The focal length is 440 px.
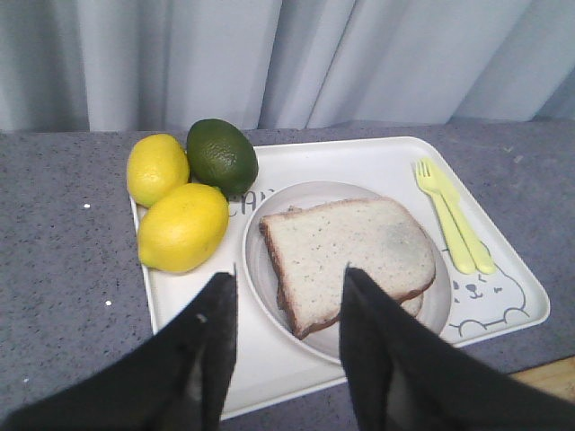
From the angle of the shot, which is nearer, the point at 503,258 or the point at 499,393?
the point at 499,393

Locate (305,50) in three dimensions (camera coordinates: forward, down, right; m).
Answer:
(0.477, -0.156, 0.018)

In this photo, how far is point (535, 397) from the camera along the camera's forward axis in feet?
0.20

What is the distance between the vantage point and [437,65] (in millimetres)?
581

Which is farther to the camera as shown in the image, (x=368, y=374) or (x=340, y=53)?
(x=340, y=53)

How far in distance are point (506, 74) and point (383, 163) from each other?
9.86 inches

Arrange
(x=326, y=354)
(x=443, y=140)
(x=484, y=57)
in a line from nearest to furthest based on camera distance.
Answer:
1. (x=326, y=354)
2. (x=484, y=57)
3. (x=443, y=140)

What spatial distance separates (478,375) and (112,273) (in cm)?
35.4

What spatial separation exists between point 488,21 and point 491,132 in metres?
0.18

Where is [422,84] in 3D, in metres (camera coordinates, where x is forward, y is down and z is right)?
(0.602, -0.151, 0.183)

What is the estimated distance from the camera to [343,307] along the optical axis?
4.45 inches

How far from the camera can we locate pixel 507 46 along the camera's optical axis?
1.952 ft

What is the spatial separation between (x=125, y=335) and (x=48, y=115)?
0.877 feet

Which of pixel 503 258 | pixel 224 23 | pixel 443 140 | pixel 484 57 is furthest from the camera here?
pixel 443 140

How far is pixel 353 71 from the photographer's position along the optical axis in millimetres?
517

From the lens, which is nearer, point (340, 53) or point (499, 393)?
point (499, 393)

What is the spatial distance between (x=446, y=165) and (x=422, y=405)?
1.744 feet

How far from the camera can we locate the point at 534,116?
2.335ft

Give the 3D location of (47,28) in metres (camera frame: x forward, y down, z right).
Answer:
(0.409, -0.154, -0.222)

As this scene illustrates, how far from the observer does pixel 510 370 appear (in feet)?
1.31

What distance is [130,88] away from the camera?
0.46 meters

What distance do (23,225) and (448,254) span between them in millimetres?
411

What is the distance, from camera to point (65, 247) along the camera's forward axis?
0.38 meters
